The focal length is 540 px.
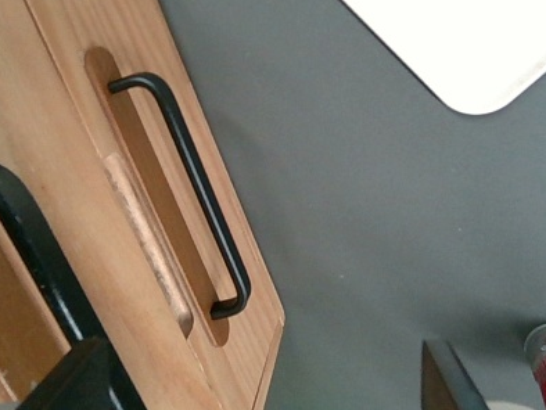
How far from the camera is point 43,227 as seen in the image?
18.7 centimetres

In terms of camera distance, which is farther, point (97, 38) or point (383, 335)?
point (383, 335)

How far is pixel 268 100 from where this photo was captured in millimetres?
438

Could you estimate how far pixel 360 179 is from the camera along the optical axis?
1.481ft

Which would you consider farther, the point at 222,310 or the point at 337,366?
the point at 337,366

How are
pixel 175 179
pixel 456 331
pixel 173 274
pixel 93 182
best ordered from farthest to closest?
pixel 456 331 → pixel 175 179 → pixel 173 274 → pixel 93 182

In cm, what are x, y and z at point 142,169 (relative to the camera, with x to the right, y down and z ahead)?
(-8.0, -2.2, 33.0)

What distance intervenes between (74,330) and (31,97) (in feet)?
0.39

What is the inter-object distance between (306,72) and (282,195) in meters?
0.11

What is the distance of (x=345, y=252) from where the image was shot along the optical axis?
48.5 centimetres

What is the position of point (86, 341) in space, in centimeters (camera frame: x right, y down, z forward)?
(-4.8, 3.5, 14.1)

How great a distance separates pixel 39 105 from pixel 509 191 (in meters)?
0.35

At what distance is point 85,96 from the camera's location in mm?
292

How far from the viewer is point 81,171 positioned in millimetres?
272

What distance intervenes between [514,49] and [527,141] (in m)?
0.08

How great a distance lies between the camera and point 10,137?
0.752ft

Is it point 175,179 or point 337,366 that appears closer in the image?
point 175,179

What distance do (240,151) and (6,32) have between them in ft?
0.80

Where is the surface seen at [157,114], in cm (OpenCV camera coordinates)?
(-7.8, -6.2, 36.2)

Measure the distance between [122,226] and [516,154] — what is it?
307 millimetres

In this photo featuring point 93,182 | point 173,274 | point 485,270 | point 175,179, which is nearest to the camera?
point 93,182

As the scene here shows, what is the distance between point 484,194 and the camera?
1.433 ft

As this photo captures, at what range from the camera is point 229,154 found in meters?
0.47
